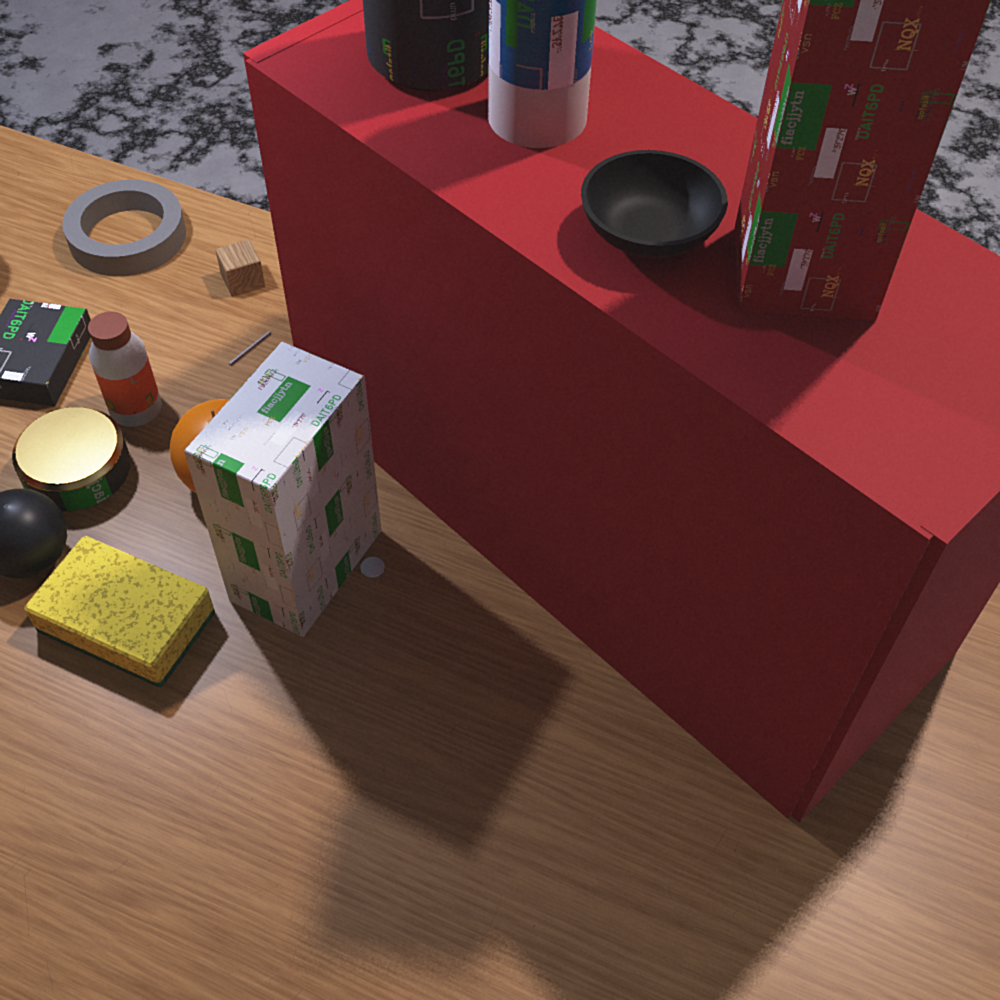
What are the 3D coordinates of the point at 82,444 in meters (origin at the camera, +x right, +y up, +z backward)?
(-0.326, 0.043, -0.963)

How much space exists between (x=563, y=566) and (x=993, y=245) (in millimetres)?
1584

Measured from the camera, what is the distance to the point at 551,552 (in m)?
0.857

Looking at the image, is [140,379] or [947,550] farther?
[140,379]

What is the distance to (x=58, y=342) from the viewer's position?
1.038 metres

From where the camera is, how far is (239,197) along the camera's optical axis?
2177 millimetres

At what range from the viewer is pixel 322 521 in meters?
0.849

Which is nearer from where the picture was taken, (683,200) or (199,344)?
(683,200)

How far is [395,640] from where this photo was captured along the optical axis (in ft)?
2.955

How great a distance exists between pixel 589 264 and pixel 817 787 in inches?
14.18

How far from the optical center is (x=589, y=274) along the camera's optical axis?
0.666m

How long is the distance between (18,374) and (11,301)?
8.9 cm

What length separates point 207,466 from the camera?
777 millimetres

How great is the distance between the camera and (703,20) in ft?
8.303

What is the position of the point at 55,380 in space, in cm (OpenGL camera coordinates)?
(-37.0, 9.9, -102.5)

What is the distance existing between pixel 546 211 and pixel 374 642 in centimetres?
35.6

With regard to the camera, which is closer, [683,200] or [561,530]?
[683,200]
